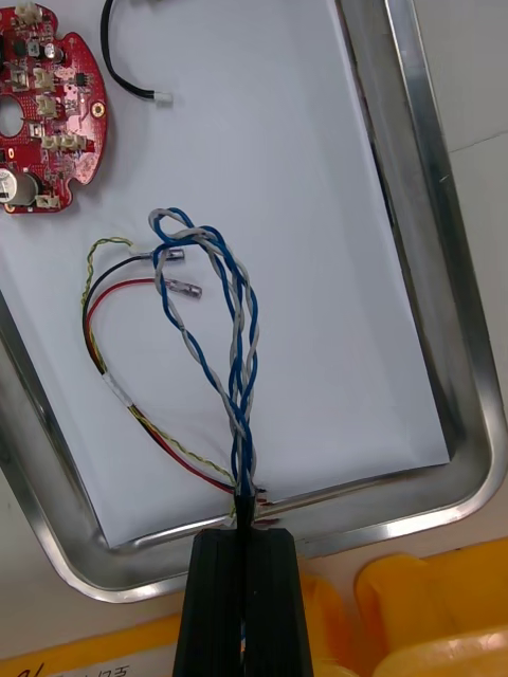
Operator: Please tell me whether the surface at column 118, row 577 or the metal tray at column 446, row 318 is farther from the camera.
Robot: The more distant is the surface at column 118, row 577.
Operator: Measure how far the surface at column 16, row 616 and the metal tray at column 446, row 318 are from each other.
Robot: I'd say 34 cm.
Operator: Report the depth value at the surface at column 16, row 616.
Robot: It's roughly 29 cm from the lens.
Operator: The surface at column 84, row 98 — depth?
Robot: That's 19 cm.
